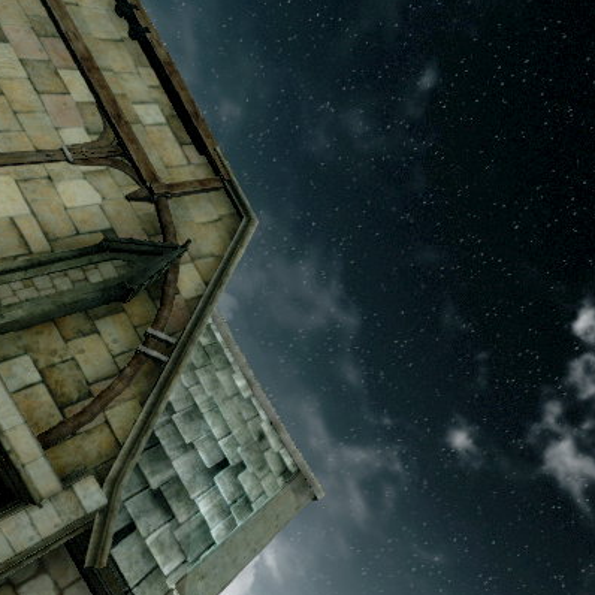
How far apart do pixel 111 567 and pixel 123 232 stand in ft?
20.0

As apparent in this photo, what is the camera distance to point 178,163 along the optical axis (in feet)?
37.9

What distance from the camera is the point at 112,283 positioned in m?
9.08

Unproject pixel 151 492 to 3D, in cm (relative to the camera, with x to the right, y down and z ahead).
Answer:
(-274, 365, 880)

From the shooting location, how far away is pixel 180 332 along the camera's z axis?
980cm

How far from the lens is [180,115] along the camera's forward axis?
477 inches

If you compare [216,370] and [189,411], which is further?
[216,370]

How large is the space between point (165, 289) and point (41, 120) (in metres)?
3.85

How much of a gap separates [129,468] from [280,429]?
476 cm

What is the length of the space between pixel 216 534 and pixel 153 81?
1005 centimetres

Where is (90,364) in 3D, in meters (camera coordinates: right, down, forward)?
(-3.60, 1.24, 8.71)

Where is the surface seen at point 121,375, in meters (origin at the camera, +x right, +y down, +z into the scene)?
(-3.11, 1.46, 8.73)

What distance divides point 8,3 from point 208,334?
7433 millimetres

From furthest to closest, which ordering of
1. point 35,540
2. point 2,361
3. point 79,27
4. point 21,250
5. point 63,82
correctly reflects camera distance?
point 79,27 > point 63,82 > point 21,250 > point 2,361 > point 35,540

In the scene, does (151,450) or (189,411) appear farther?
(189,411)

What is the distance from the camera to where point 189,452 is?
9.88 metres

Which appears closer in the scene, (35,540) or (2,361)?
(35,540)

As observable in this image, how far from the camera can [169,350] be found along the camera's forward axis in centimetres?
953

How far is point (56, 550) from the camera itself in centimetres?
747

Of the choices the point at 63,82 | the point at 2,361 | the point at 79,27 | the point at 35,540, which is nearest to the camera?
the point at 35,540

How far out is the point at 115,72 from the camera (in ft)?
38.4

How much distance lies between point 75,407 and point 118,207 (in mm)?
4103

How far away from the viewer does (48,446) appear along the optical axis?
7.71 meters
